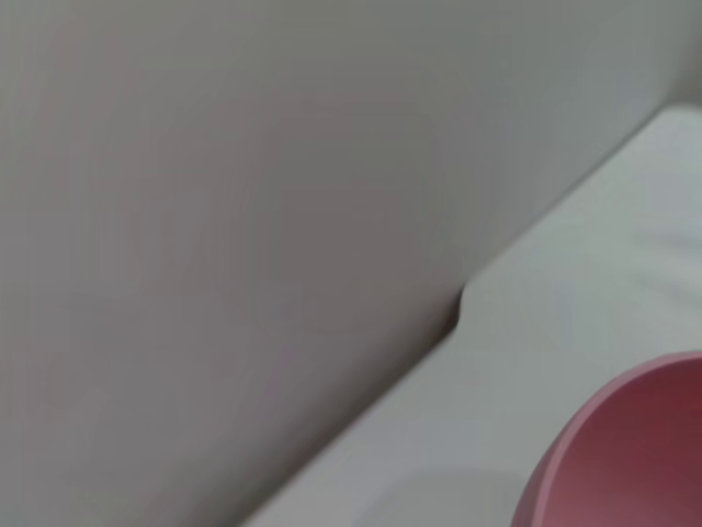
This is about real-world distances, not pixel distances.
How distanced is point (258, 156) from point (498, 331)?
0.858ft

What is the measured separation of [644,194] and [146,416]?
47.2 centimetres

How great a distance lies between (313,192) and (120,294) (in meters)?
0.105

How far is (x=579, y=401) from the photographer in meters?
0.431

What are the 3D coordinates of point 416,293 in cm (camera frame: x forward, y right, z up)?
(46.0, 5.0, -1.9)

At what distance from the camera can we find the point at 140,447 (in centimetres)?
31.7

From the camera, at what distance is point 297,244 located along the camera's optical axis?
13.14 inches

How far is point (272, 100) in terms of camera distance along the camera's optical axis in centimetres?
27.8

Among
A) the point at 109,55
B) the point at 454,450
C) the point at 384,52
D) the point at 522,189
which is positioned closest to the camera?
the point at 109,55

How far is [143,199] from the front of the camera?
0.252 m

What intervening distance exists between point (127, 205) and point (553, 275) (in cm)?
36.6

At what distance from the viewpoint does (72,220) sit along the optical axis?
23.4 cm

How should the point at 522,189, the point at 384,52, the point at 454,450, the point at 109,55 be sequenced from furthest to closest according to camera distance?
the point at 522,189, the point at 454,450, the point at 384,52, the point at 109,55

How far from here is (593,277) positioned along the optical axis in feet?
1.693

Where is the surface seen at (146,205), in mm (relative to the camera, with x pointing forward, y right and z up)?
(254, -75, 23)

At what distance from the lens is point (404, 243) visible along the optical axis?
414mm

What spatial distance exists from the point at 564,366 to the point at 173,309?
28.0 cm

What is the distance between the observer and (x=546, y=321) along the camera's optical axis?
0.484 m

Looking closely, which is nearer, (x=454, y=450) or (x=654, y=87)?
(x=454, y=450)

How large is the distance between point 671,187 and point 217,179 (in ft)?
1.550

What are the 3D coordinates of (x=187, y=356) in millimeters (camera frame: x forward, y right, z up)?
(310, -73, -42)

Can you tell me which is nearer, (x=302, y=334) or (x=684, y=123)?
(x=302, y=334)

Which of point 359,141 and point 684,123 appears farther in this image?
point 684,123
